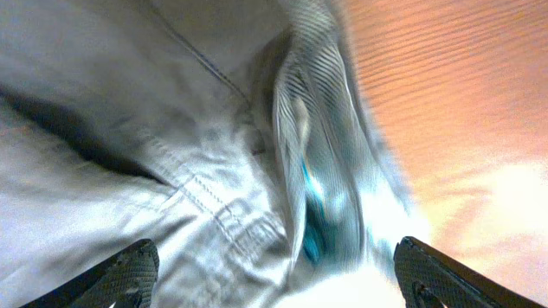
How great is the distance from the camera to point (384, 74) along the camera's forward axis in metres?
0.185

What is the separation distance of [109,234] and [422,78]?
229 mm

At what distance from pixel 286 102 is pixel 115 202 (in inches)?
4.80

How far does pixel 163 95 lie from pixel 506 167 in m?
0.255

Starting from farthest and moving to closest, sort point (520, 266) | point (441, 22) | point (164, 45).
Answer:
1. point (520, 266)
2. point (441, 22)
3. point (164, 45)

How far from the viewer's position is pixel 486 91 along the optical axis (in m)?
0.201

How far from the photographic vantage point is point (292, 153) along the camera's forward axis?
180 mm

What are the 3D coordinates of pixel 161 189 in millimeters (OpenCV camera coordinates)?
(-71, 23, 177)

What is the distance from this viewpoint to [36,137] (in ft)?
0.521

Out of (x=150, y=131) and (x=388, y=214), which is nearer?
(x=150, y=131)

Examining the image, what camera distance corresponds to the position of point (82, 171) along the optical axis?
0.553ft

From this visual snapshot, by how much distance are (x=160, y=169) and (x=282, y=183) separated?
0.252ft

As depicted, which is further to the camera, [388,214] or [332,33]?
[388,214]

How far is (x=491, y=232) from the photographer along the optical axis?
0.223 m

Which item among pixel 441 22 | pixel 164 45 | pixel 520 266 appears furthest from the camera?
pixel 520 266

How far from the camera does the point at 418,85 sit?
0.190 m

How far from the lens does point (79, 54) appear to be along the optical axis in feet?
0.498

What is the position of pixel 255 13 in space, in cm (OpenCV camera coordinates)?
(-1.1, -8.3, 16.4)

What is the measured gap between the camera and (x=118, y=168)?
0.568 feet

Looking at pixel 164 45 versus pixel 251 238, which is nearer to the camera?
pixel 164 45

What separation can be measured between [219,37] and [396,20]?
0.114m

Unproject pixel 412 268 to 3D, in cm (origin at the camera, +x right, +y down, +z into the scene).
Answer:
(4.2, 3.4, 8.3)

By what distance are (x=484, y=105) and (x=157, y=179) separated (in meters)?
0.234
